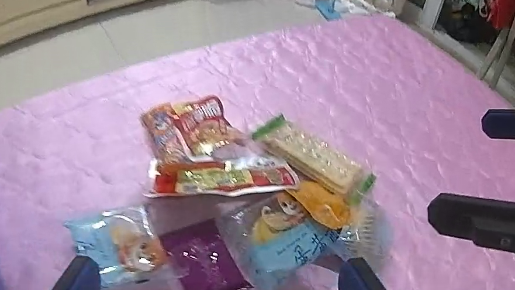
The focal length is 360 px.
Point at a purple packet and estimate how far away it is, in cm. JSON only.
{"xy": [197, 249], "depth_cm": 29.9}
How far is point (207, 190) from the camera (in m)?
0.32
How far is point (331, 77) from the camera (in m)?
0.49
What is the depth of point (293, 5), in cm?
165.8
